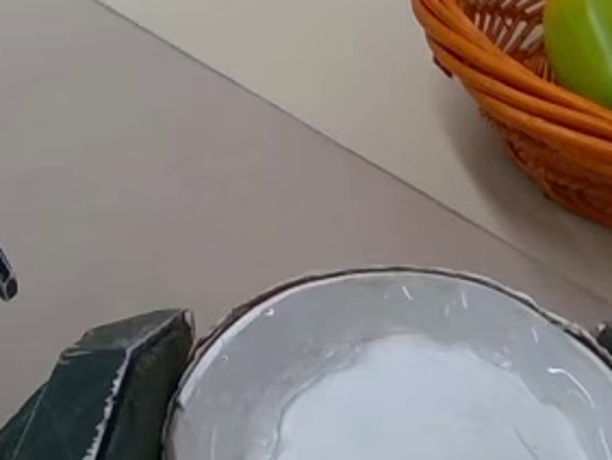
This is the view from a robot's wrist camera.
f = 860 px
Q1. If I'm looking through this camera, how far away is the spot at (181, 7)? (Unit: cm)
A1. It's roughly 51.6 centimetres from the lens.

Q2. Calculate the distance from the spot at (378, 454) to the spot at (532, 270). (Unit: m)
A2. approx 0.272 metres

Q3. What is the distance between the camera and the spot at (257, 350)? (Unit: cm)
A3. 9.1 centimetres, roughly.

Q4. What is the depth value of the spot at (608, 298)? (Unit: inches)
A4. I'd say 12.9 inches.

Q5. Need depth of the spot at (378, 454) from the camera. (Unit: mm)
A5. 82 millimetres or so.

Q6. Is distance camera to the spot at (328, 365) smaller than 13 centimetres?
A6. yes

